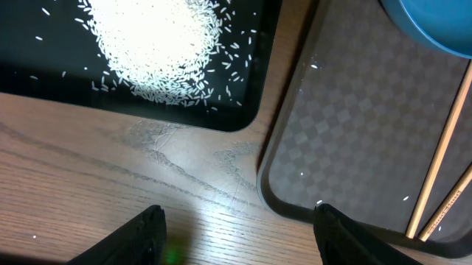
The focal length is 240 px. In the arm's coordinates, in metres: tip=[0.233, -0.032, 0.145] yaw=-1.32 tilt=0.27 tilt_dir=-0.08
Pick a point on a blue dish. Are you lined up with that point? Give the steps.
Blue dish: pixel (435, 20)
Where the gripper would land: (223, 134)
Gap right in the image ≈ 0.208 m
Gap up in the image ≈ 0.115 m
Image right, in the arm's axes = (cos(yaw), sin(yaw)) = (cos(-1.32), sin(-1.32)) = (0.248, -0.969)
Image up, in the arm's axes = (-sin(yaw), cos(yaw)) = (0.969, 0.248)
Move = gap right · image right + gap up · image up = 0.208 · (0.248, -0.969) + 0.115 · (0.969, 0.248) = (0.163, -0.173) m
New position = tip + move = (0.233, -0.032) + (0.163, -0.173) = (0.396, -0.205) m
Distance to move = √(0.163² + (-0.173)²) = 0.238 m
Lined up (within 0.02 m)? 0.238 ≥ 0.02, so no
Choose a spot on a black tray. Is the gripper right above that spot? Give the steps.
Black tray: pixel (32, 57)
Where the gripper would land: (223, 134)
Gap right in the image ≈ -0.175 m
Gap up in the image ≈ 0.074 m
Image right, in the arm's axes = (cos(yaw), sin(yaw)) = (cos(-1.32), sin(-1.32)) = (0.248, -0.969)
Image up, in the arm's axes = (-sin(yaw), cos(yaw)) = (0.969, 0.248)
Move = gap right · image right + gap up · image up = -0.175 · (0.248, -0.969) + 0.074 · (0.969, 0.248) = (0.028, 0.188) m
New position = tip + move = (0.233, -0.032) + (0.028, 0.188) = (0.261, 0.156) m
Distance to move = √(0.028² + 0.188²) = 0.190 m
Lined up (within 0.02 m)? 0.190 ≥ 0.02, so no
